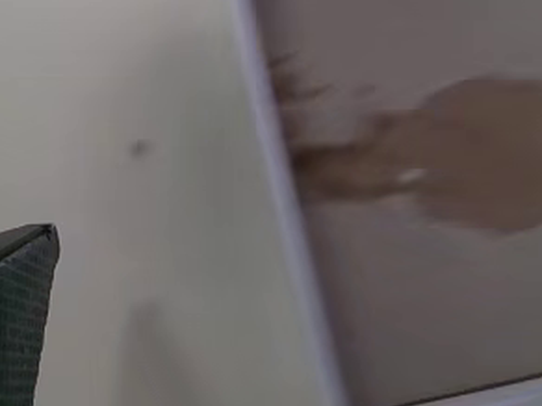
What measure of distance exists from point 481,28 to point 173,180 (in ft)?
0.207

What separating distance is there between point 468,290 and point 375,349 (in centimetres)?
1.8

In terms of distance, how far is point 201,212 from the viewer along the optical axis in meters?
0.122

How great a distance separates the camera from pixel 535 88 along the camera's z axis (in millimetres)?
133

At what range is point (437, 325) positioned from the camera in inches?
4.61

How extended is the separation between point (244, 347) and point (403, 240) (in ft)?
0.105

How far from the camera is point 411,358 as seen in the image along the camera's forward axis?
11.5 cm

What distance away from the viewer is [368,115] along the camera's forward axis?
130mm

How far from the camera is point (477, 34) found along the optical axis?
5.31 inches

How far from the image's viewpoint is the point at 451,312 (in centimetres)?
11.8

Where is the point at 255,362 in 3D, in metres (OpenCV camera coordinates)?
(-0.003, 0.025, 0.115)

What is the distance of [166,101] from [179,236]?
2.4 centimetres

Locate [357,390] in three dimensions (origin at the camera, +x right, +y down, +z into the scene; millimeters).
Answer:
(13, 29, 113)

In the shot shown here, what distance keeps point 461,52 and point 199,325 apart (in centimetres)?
6.8

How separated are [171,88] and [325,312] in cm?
4.7

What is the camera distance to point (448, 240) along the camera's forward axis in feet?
0.405

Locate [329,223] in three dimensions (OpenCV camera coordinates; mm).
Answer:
(10, 3, 123)

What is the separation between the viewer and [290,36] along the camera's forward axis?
0.435ft
